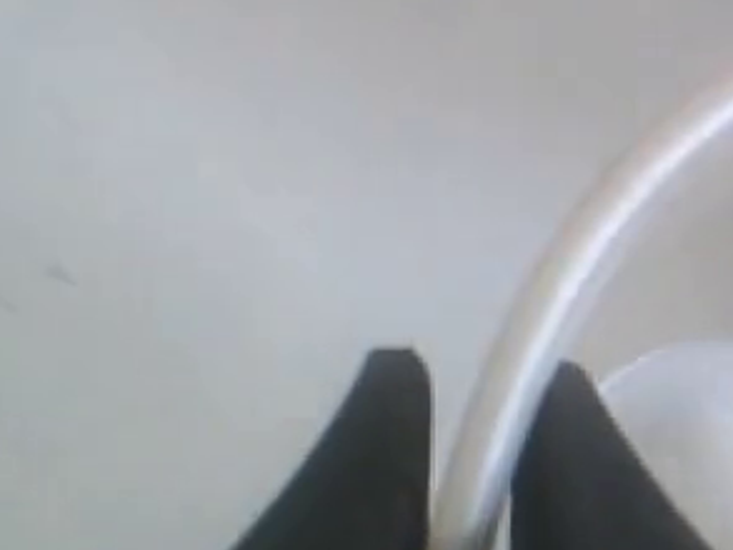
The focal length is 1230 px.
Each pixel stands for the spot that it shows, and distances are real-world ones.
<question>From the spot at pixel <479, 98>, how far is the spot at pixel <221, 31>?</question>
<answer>They're about 51mm apart.</answer>
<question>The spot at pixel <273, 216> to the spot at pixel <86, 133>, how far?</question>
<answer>Roughly 36mm in a straight line.</answer>
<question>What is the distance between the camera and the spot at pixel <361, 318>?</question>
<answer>Roughly 223mm.</answer>
